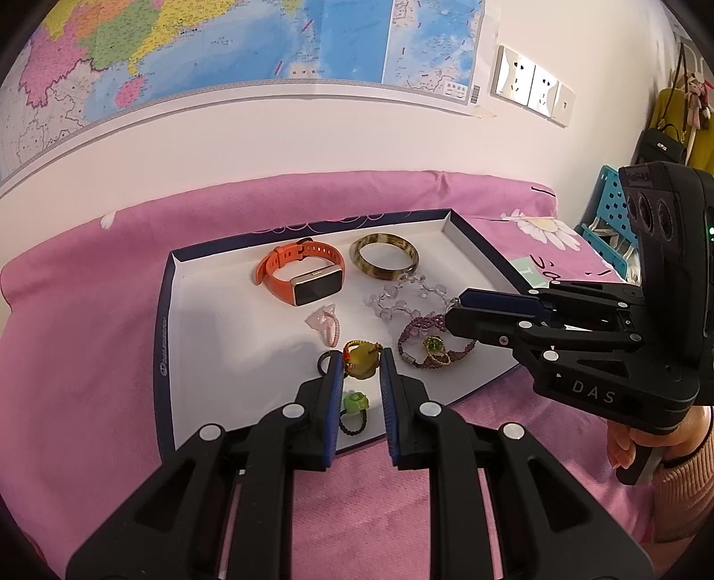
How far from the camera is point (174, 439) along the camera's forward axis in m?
0.11

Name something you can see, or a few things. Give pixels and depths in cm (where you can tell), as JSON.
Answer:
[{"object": "green stone", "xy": [433, 348], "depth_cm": 19.3}, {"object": "brown bangle", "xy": [384, 263]}, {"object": "white tray", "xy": [163, 339], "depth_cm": 14.5}, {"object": "orange smartwatch", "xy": [299, 276], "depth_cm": 19.7}, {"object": "amber pendant", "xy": [360, 360], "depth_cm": 12.2}, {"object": "clear bead bracelet", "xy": [402, 299]}]

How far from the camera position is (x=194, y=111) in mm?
197

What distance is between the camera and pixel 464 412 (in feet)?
0.53

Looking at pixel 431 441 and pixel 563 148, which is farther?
pixel 563 148

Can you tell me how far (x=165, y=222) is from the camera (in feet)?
0.79

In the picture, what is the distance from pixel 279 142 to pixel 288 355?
225mm

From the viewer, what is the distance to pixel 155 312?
0.19 meters

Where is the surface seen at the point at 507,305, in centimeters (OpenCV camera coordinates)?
(8.9, 1.1, 14.8)

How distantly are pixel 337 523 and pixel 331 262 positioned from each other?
20.6cm

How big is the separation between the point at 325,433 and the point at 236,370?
0.12 metres

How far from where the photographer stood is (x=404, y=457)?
0.216 ft

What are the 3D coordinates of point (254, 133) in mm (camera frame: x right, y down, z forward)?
(-112, -165, 243)

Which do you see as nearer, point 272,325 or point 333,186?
point 272,325

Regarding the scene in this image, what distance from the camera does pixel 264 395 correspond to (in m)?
0.15

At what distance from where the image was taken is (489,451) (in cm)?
6.3

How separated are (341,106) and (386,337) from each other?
0.816ft

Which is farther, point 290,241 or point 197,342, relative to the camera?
point 290,241
